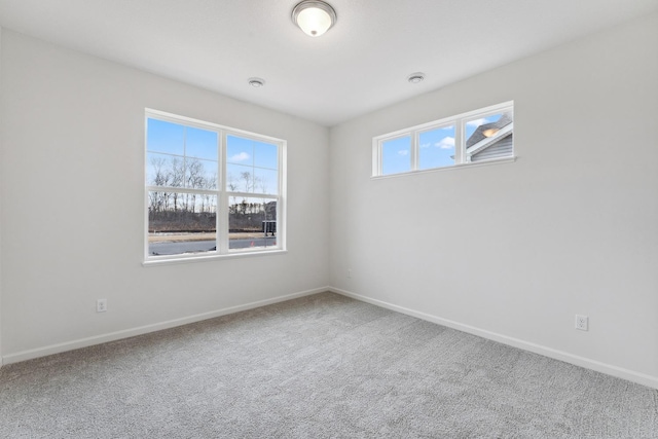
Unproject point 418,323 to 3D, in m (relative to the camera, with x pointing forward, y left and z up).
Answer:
(3.30, -1.03, -1.19)

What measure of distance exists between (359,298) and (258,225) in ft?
5.87

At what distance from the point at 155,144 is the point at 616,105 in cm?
422

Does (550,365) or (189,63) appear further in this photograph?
(189,63)

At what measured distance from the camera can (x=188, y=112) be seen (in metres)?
3.25

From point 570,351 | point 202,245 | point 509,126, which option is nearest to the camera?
point 570,351

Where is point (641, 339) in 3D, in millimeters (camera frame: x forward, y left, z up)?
(2137, -2310, -891)

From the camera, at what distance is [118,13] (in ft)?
7.02

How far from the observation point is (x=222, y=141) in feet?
11.8

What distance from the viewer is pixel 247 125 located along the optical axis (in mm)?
3744

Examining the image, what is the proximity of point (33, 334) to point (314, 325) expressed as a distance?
8.09ft

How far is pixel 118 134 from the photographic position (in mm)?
2812

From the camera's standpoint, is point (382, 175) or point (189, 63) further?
point (382, 175)

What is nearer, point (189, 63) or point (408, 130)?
point (189, 63)

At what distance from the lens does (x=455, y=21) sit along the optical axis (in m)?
2.18

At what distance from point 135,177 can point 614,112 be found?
13.9 feet

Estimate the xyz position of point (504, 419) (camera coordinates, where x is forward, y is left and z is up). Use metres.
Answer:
(1.73, -1.05, -1.20)

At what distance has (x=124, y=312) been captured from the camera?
2.86 metres

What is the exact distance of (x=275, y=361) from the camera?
2424 millimetres

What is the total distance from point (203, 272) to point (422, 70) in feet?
10.7

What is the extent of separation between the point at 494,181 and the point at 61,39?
13.4 ft

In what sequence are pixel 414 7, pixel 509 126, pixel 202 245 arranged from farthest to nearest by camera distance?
1. pixel 202 245
2. pixel 509 126
3. pixel 414 7

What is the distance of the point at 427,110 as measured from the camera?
3418 mm
